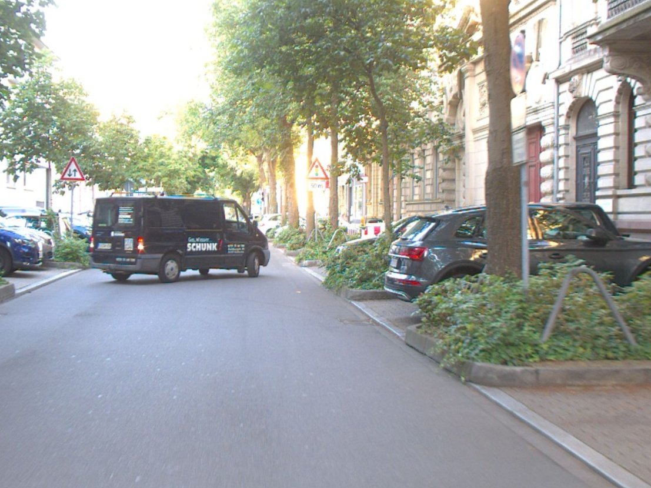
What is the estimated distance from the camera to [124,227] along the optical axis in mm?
22073

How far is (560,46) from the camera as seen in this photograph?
84.3 feet

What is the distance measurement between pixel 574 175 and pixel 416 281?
13027 mm

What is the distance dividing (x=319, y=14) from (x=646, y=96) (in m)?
7.01

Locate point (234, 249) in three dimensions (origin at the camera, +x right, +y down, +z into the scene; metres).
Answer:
(-2.27, 0.13, 23.74)

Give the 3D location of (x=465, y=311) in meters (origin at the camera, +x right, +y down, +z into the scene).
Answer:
(1.60, 0.74, 11.11)

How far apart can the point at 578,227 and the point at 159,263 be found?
32.9 ft

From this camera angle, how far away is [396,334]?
43.5 feet

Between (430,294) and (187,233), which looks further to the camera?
(187,233)

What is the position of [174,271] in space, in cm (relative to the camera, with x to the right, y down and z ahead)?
(-353, 63, 2211)

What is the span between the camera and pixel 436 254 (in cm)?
1369

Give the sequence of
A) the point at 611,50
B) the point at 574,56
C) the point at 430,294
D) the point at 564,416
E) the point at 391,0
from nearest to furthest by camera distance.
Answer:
1. the point at 564,416
2. the point at 430,294
3. the point at 391,0
4. the point at 611,50
5. the point at 574,56

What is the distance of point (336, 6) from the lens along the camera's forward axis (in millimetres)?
18501

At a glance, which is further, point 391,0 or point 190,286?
point 190,286

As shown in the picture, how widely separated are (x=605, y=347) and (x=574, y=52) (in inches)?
654

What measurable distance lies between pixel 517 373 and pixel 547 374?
257 mm

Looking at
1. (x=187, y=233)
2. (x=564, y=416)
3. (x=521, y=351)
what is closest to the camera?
(x=564, y=416)

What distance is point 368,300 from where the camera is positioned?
1789 cm

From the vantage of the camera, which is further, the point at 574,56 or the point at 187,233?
the point at 574,56

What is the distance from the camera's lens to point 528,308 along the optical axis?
999cm

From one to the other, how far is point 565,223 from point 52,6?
31.9ft

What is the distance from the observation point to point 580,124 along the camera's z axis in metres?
25.2

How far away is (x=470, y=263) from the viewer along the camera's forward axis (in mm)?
13644
